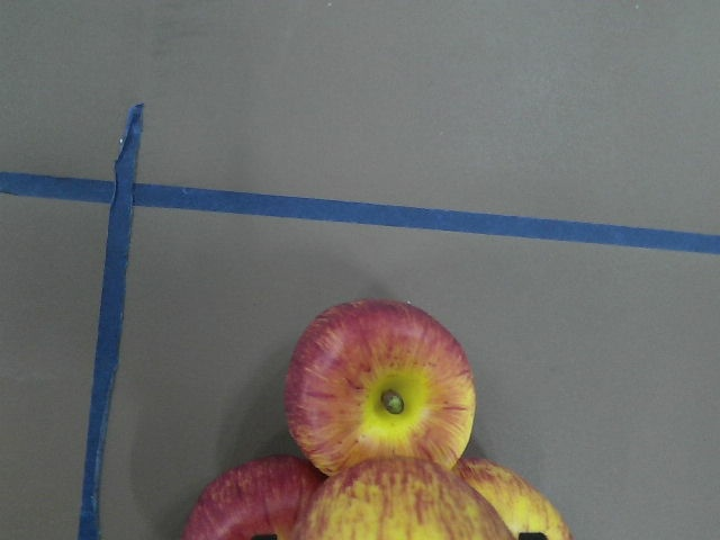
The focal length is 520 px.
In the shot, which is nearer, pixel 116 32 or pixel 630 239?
pixel 116 32

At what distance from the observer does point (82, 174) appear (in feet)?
0.725

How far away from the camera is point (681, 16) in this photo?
0.843ft

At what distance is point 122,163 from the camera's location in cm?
22.2

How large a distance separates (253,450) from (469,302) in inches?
4.49

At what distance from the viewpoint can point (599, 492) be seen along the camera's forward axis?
0.238 metres

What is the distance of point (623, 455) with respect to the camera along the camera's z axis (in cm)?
24.1

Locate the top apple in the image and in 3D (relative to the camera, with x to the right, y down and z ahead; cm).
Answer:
[399,504], at (1.0, 6.2, 13.9)

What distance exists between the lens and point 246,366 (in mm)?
224

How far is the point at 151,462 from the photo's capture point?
0.217 meters

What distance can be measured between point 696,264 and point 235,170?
8.69 inches

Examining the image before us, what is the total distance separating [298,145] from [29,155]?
4.42 inches

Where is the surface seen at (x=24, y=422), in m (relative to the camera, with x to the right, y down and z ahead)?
(-0.137, 0.061, 0.213)

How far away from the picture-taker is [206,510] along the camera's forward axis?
0.578 ft

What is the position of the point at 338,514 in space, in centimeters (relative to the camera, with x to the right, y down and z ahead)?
(-0.6, 6.5, 14.2)

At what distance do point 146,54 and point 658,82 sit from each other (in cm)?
23.9
